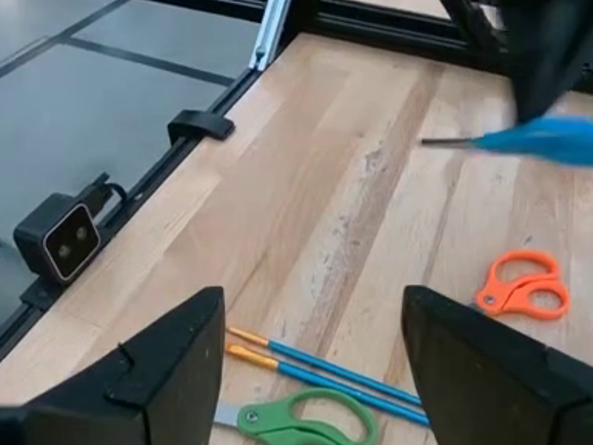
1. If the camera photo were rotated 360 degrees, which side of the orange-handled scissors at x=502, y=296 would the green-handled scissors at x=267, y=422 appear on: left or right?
Left
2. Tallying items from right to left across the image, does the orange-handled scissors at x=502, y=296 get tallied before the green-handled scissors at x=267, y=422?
Yes
